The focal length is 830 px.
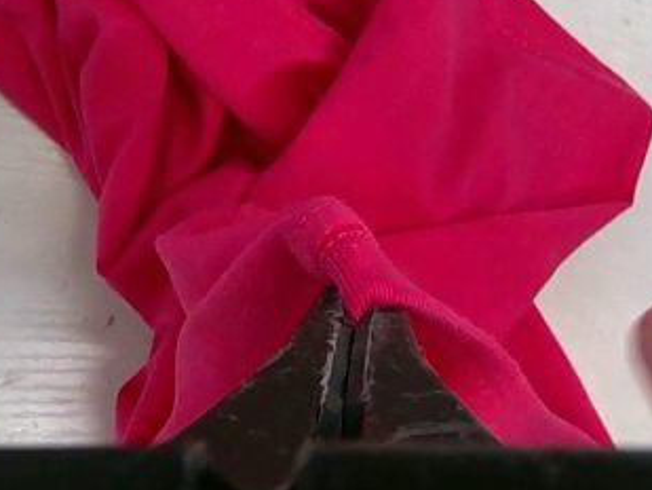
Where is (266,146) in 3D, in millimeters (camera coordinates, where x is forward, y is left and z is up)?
(231, 16, 27)

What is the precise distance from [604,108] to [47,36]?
0.178 metres

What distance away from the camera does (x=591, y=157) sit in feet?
0.897

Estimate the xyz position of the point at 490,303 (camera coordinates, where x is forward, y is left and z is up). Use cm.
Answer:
(25.1, -5.1, -1.8)

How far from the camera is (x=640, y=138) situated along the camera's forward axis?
28.1cm

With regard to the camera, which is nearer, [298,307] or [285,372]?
[285,372]

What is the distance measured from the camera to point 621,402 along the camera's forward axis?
326 mm

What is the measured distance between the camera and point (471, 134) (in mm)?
246

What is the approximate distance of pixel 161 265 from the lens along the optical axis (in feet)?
0.737

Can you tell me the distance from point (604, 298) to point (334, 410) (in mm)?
247

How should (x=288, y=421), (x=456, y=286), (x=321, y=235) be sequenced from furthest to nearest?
1. (x=456, y=286)
2. (x=321, y=235)
3. (x=288, y=421)

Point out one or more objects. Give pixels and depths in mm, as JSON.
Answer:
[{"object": "soft crimson-red t-shirt", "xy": [366, 100], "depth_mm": 225}]

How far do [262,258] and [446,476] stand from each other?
0.437 feet

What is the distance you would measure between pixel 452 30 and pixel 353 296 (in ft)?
0.422

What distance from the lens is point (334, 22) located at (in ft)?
0.812

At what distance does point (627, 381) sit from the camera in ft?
1.069

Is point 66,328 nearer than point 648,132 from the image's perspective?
Yes

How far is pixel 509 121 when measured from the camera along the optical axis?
254 millimetres
